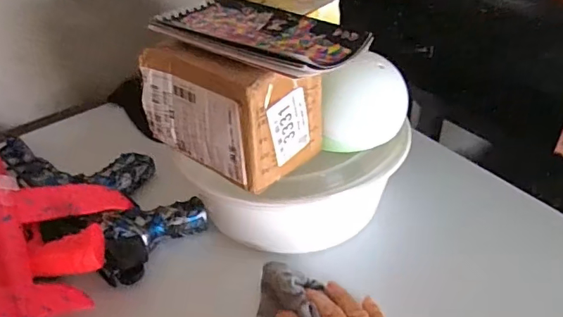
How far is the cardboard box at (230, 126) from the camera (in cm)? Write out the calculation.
Edges: (141, 98), (321, 143)
True size ~ 16.3 cm
Size in the image = sqrt((321 - 141)**2 + (143 - 98)**2) = 186 px
Focal length ~ 490 px
Depth = focal length * true size / size in the image = 490 * 16.3 / 186 = 42.9 cm
